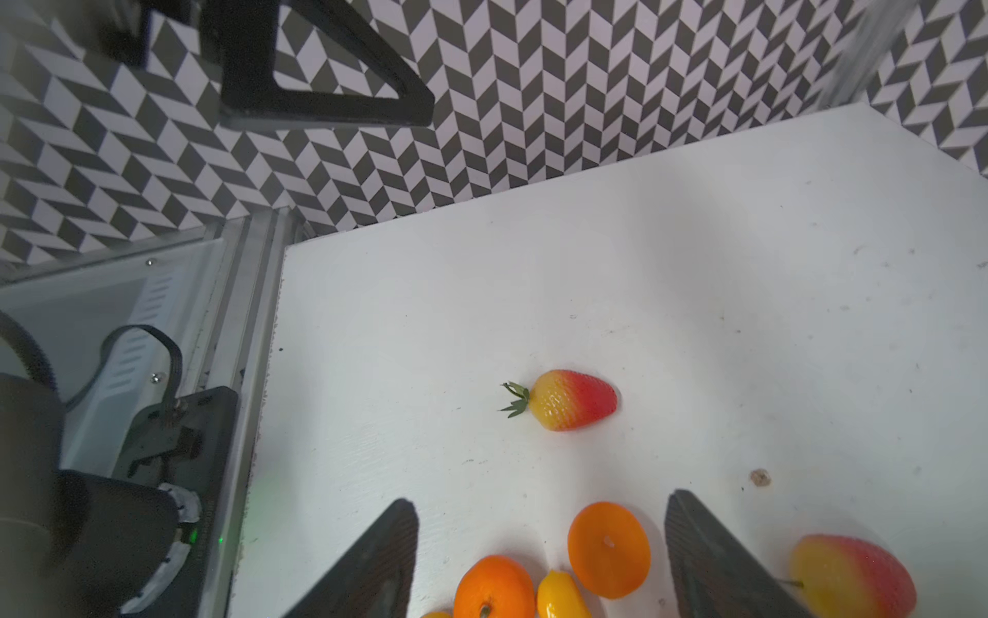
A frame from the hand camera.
- Estimate the position of the pear with respect to the gripper's fingertips: three numbers x, y, z in centimeters, camera axes x right, y down, z forward.
= (17.0, 7.1, 7.8)
- Please report the offset of the kumquat from the fingertips as a signed x, y, z triple in centimeters along the camera axes x right, y down, z forward.
= (2.6, 8.6, 8.5)
- Give me the position of the tangerine, taking the gripper's closed fingertip point as the reference, in centimeters along the camera axes (x right, y down, z forward).
= (5.5, 7.2, 9.9)
